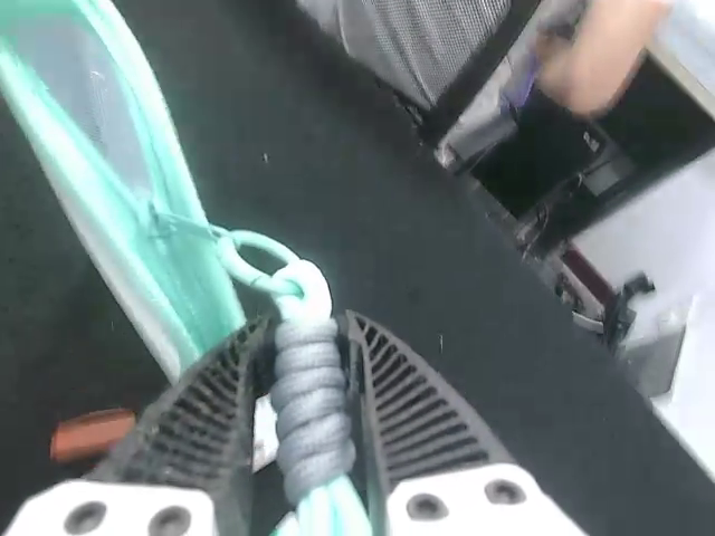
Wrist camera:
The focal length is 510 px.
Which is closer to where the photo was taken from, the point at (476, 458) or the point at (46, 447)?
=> point at (476, 458)
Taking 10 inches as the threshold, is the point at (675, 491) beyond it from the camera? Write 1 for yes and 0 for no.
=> 1
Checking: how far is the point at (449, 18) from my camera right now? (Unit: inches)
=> 23.3
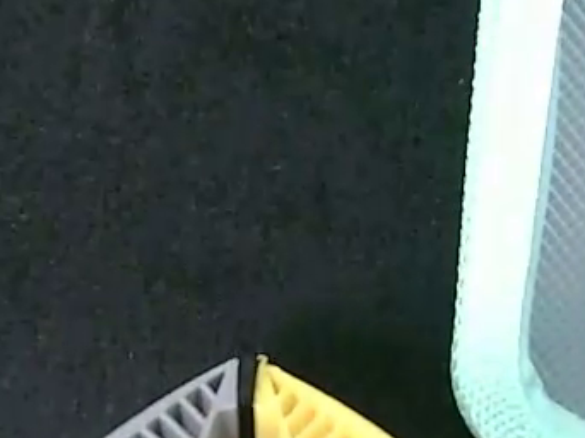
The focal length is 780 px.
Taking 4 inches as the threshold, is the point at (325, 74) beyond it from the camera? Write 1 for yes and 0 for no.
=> 1
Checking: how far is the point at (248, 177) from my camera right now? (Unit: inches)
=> 5.6
